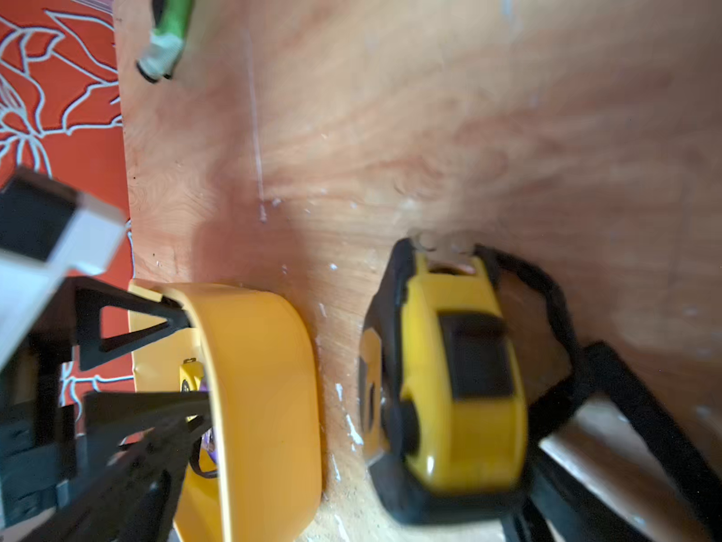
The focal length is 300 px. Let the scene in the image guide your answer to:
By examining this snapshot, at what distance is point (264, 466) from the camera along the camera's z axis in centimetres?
14.6

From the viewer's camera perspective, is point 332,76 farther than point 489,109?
Yes

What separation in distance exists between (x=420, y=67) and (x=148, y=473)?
15.2 centimetres

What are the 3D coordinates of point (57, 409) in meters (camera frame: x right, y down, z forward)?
(-0.156, 0.066, 0.147)

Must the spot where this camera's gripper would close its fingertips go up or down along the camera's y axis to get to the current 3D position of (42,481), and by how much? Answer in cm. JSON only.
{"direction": "down", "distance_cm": 4.8}

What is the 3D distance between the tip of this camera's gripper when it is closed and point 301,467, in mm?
92

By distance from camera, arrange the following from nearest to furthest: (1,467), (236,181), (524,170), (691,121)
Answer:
(691,121), (524,170), (1,467), (236,181)

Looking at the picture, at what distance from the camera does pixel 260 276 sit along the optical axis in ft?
0.746

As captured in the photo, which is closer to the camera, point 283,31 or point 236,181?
point 283,31

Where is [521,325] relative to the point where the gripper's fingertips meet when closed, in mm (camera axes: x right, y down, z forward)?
(59, -32, 9)

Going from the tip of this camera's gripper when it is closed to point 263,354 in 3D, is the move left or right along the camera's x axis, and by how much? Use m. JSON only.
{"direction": "left", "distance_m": 0.045}

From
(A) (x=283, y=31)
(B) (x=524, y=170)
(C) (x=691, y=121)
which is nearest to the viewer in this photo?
(C) (x=691, y=121)

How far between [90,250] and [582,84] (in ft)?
0.670

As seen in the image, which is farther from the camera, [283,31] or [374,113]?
[283,31]

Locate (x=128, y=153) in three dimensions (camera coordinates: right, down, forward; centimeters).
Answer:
(-44.5, -20.9, 54.5)

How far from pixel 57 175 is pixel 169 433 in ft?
2.438

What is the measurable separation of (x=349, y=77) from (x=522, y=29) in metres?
0.077

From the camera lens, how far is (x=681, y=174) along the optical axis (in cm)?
7.8

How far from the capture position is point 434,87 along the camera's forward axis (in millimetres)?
117

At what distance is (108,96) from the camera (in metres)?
0.586

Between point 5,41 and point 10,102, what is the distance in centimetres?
9.5

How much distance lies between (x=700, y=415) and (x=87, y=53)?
898 millimetres

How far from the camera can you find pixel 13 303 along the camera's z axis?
12.8 centimetres

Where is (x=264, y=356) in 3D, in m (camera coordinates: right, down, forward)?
(-0.050, 0.041, 0.154)

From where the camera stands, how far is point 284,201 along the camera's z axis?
195 mm

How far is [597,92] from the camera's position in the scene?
3.38 inches

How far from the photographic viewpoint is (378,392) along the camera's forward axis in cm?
9.0
